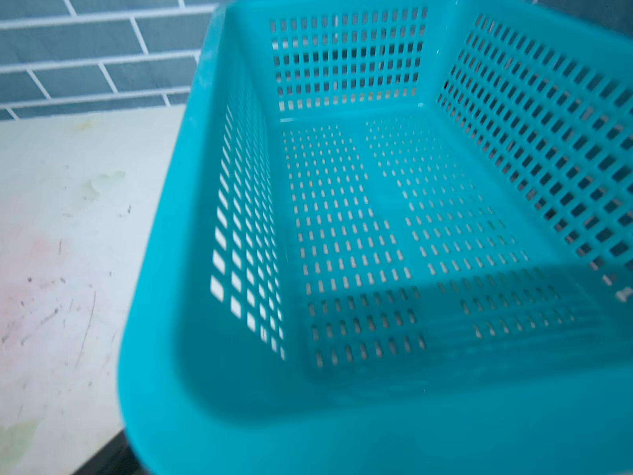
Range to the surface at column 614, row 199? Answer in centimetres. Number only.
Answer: 17
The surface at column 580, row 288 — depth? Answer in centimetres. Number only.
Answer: 18
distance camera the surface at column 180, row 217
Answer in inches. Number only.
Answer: 3
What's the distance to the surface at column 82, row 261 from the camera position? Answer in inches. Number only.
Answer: 8
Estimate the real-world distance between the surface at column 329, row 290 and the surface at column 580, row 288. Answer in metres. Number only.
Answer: 0.17
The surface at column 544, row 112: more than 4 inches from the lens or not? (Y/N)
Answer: Y
